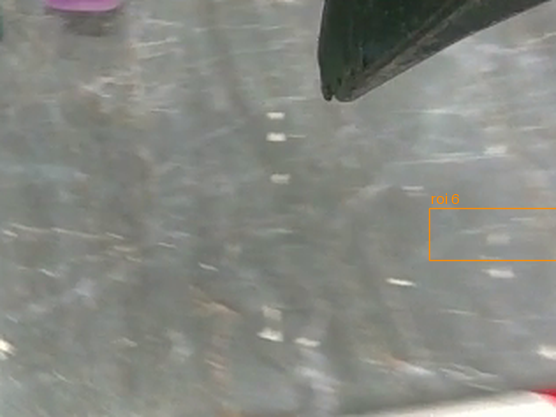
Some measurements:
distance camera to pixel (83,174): 21.4 centimeters.
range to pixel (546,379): 24.1 centimeters.
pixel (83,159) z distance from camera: 21.6 centimeters.
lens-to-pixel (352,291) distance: 23.0 centimeters.
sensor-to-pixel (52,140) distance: 21.4 centimeters.
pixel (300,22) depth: 25.7 centimeters.
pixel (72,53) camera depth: 22.6 centimeters.
